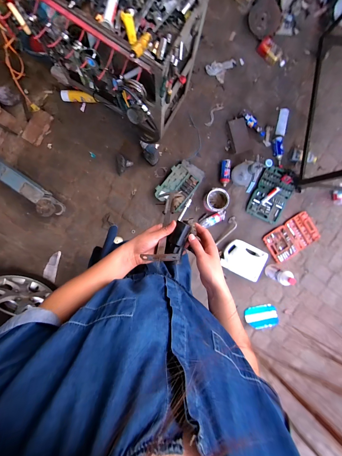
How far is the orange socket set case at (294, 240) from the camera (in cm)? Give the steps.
Opposite edges: (269, 252), (313, 222)
Actual span: about 39.7 cm
Span in the image = sqrt((313 - 269)^2 + (252 - 222)^2) = 53 px
Focal length: about 200 px
Depth = focal length * actual span / span in the image = 200 * 39.7 / 53 = 149.8 cm
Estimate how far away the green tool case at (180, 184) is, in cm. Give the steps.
Opposite edges: (191, 164), (161, 202)
Actual span: about 33.9 cm
Span in the image = sqrt((191 - 161)^2 + (202 - 164)^2) = 48 px
Depth = focal length * actual span / span in the image = 200 * 33.9 / 48 = 141.2 cm
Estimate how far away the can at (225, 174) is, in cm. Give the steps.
Opposite edges: (226, 159), (224, 187)
Actual span: about 20.2 cm
Span in the image = sqrt((226 - 224)^2 + (187 - 159)^2) = 28 px
Depth = focal length * actual span / span in the image = 200 * 20.2 / 28 = 144.3 cm
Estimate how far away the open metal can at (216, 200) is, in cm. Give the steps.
Opposite edges: (203, 200), (229, 200)
Actual span: about 18.3 cm
Span in the image = 229 - 203 = 26 px
Depth = focal length * actual span / span in the image = 200 * 18.3 / 26 = 140.8 cm
